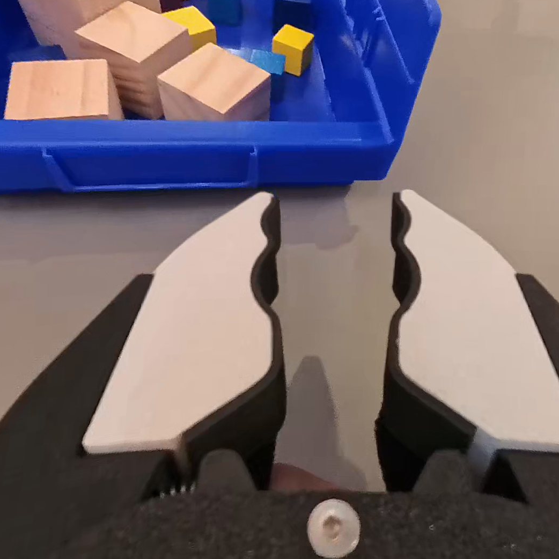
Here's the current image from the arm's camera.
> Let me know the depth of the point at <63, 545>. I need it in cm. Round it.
6 cm
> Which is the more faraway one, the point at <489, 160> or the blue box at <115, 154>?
the point at <489, 160>
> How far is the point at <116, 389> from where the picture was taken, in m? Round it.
0.08 m
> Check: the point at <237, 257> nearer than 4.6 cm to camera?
no
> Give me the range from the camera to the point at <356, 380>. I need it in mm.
183 mm
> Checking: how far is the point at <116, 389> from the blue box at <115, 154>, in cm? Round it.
12 cm
